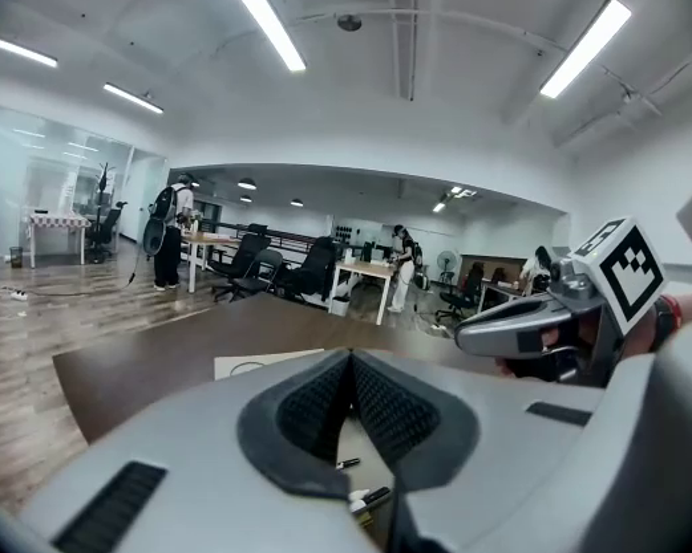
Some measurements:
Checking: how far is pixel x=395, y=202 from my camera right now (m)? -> 4.64 m
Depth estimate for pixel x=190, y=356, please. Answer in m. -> 0.37 m
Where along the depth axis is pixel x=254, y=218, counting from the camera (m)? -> 5.45 m
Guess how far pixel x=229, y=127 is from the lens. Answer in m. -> 2.88 m
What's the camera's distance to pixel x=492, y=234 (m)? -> 4.43 m
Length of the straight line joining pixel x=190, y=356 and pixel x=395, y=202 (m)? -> 4.97 m
